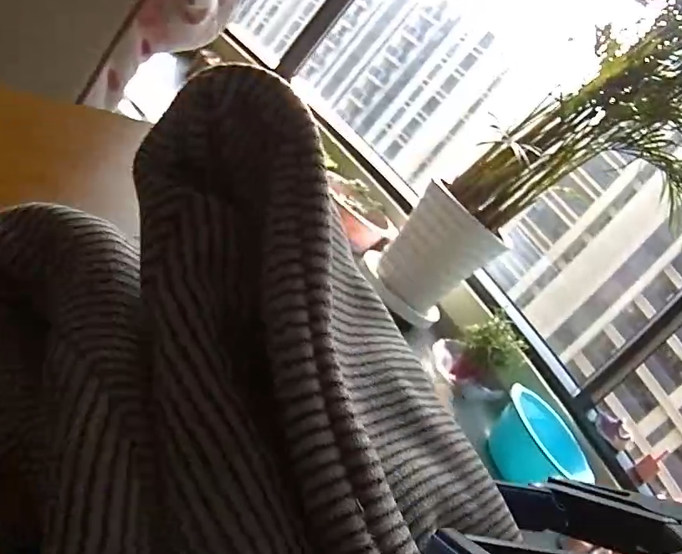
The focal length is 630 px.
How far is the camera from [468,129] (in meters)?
2.469

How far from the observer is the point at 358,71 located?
2.775 m

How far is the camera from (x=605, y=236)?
207.8cm

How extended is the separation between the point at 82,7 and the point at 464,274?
1589 mm

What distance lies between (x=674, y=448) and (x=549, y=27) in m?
1.599

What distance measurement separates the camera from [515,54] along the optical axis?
7.659ft

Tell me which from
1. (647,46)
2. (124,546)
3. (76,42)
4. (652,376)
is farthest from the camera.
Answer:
(652,376)

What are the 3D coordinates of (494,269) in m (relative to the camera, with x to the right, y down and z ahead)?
(0.569, -0.042, 2.291)

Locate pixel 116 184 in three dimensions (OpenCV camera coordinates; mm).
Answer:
(-119, -53, 323)

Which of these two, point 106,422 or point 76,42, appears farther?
point 76,42

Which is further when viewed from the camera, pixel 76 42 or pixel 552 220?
pixel 552 220

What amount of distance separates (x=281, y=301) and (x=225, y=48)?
3254 mm

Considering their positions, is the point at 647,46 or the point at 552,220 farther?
the point at 552,220

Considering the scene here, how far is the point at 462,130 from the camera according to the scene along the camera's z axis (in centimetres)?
248.7

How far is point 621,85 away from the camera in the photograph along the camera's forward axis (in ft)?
5.649

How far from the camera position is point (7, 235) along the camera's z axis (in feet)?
0.511

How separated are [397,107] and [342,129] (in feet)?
0.954

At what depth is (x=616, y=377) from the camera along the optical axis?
1986 millimetres

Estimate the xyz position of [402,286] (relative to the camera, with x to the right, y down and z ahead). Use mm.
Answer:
(195, 28, 2007)

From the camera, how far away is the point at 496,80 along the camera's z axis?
2.393 m

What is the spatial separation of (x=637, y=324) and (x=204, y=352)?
84.07 inches

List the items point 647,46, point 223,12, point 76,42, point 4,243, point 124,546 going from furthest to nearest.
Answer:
point 647,46, point 223,12, point 76,42, point 4,243, point 124,546

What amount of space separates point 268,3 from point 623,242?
2166 millimetres
